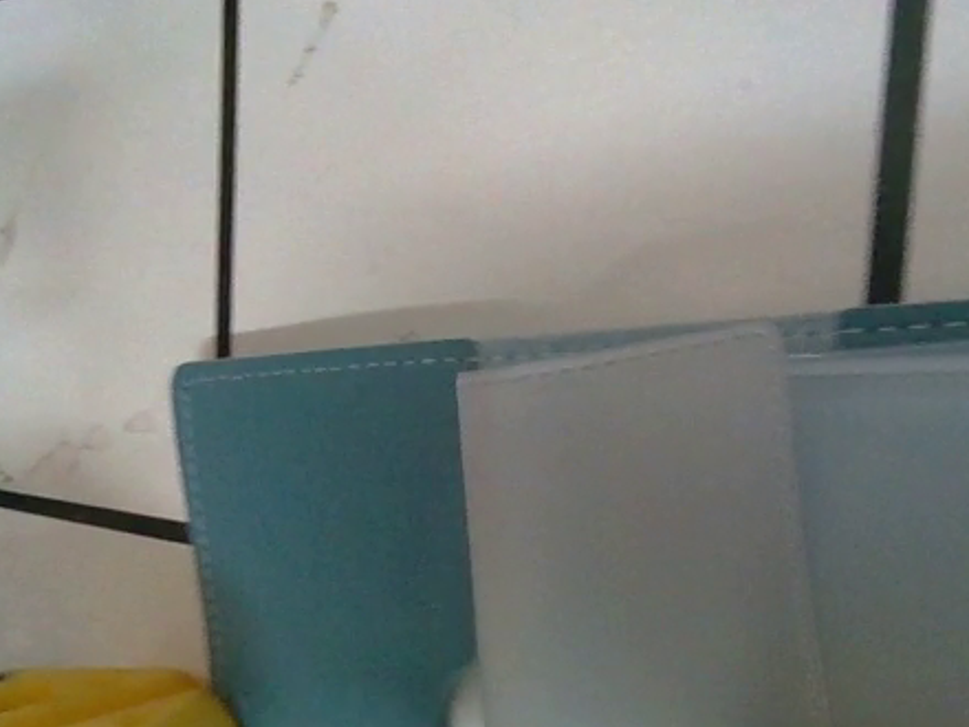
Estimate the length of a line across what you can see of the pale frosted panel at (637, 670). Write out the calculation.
Real size ≈ 3.8 cm
Edges: (481, 680), (815, 659)
Size in the image = √((815 - 481)² + (680 - 659)²) = 335 px
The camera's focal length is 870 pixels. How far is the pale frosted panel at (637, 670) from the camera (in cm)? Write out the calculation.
Distance = focal length · real size / size in the image = 870 · 3.8 / 335 = 9.9 cm
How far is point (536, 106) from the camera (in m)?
0.113
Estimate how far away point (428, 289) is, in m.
0.123
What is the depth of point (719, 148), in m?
0.101
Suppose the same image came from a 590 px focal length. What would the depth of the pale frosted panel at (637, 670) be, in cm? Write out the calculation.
Distance = focal length · real size / size in the image = 590 · 3.8 / 335 = 6.7 cm
